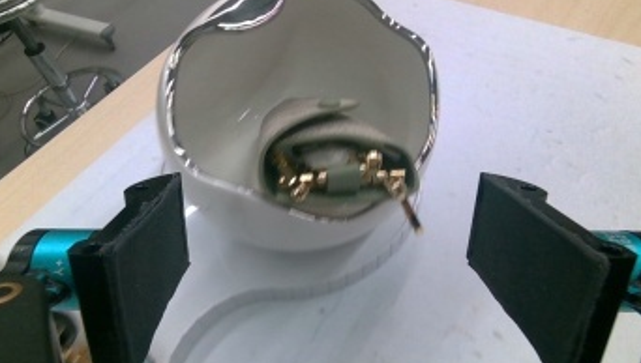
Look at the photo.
**Question:** Please compute the straight-line distance between the point at x=580, y=358 and the bowl at x=231, y=88.
**Answer:** ~189 millimetres

**Question:** Distance of the bowl at x=231, y=88 from the lens?
**Answer:** Around 217 millimetres.

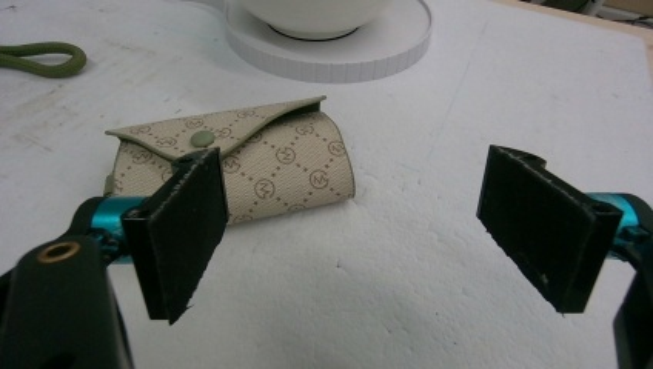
**Question:** Please compute the straight-line distance between the pouch at x=270, y=165 and the point at x=127, y=202.
**Answer:** ~72 millimetres

**Question:** Distance of the pouch at x=270, y=165 from the lens?
**Answer:** Around 146 millimetres.

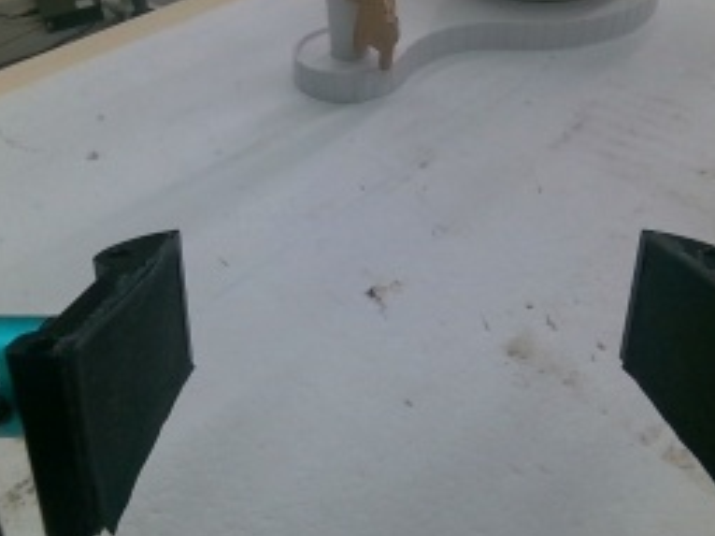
**Question:** Please compute the straight-line distance between the point at x=54, y=63 and the point at x=621, y=321.
**Answer:** ~344 millimetres

**Question:** Distance of the point at x=609, y=346 from the lens?
**Answer:** Around 188 millimetres.

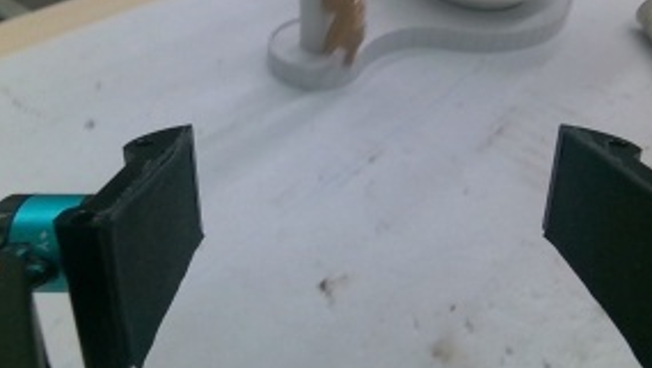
**Question:** Please compute the straight-line distance between the point at x=156, y=78 and the point at x=454, y=44.
**Answer:** ~186 millimetres

**Question:** Distance of the point at x=573, y=154 from the lens?
**Answer:** Around 99 millimetres.

